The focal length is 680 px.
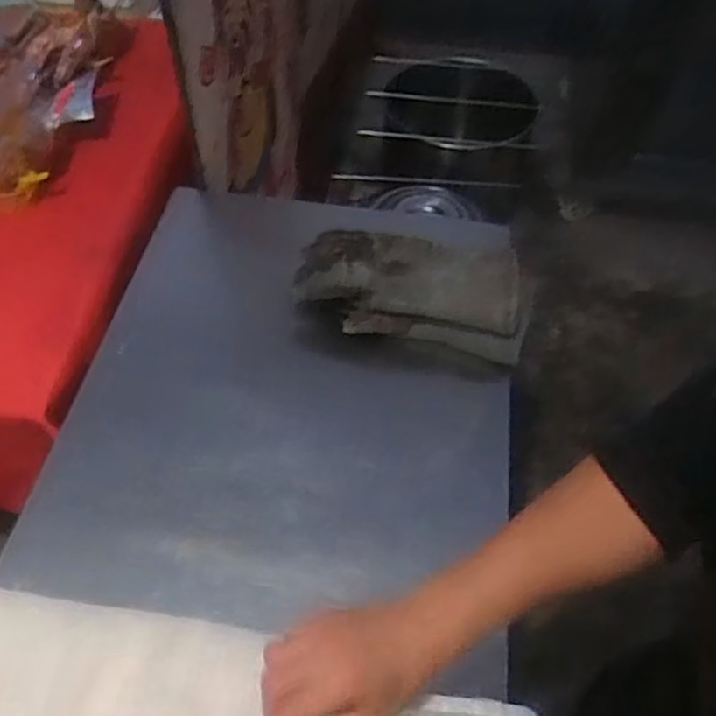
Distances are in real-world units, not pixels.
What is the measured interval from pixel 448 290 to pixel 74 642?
652 millimetres

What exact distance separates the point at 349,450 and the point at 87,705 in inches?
17.17

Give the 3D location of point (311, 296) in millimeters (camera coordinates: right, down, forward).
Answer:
(-68, -90, 992)

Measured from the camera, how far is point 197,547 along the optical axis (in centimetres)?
82.9

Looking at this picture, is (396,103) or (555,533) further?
(396,103)

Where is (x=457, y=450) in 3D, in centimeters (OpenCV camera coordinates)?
(13.4, 12.5, 92.1)

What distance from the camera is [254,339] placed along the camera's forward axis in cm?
101.3

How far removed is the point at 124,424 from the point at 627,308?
6.128ft

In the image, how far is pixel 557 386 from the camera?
2022 mm

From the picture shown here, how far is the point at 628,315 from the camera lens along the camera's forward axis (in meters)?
2.275

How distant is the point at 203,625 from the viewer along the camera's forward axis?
2.041 ft

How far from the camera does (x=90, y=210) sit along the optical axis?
1.263 metres

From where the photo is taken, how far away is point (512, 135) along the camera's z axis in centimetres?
196.4

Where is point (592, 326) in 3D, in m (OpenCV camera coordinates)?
(0.756, -0.103, 2.203)

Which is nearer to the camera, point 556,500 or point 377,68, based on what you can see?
point 556,500

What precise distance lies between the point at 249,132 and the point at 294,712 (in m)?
1.232

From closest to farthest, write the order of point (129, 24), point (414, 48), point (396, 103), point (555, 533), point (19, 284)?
point (555, 533)
point (19, 284)
point (129, 24)
point (396, 103)
point (414, 48)

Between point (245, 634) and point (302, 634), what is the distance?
0.316 feet

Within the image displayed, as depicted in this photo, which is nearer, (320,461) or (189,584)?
(189,584)

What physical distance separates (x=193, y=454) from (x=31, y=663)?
32.5 centimetres

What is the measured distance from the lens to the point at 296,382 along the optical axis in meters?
0.977

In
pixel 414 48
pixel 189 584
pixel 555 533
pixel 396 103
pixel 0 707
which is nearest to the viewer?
pixel 555 533

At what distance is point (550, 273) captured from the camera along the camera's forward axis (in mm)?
2325
